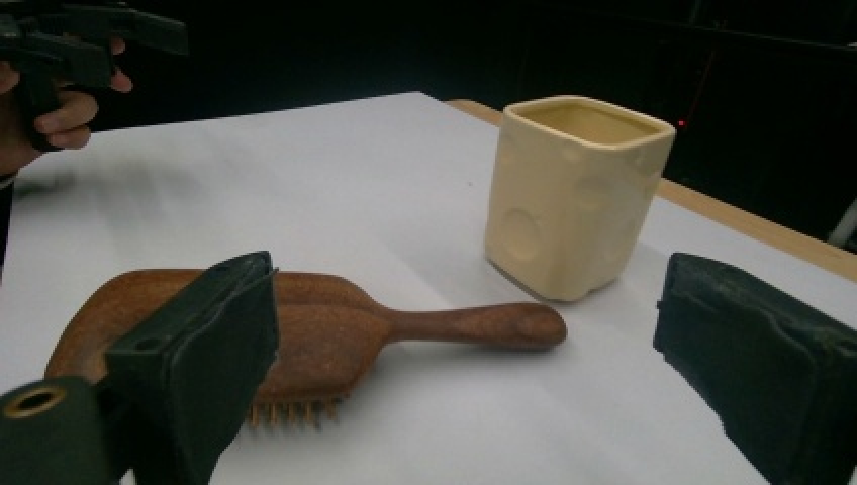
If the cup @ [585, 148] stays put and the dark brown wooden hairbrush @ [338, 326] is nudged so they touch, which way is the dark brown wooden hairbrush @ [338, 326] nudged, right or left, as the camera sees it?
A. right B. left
A
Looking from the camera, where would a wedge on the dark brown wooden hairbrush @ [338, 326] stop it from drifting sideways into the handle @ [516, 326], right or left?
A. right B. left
A
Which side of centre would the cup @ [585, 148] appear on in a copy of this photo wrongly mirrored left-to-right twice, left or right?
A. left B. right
B
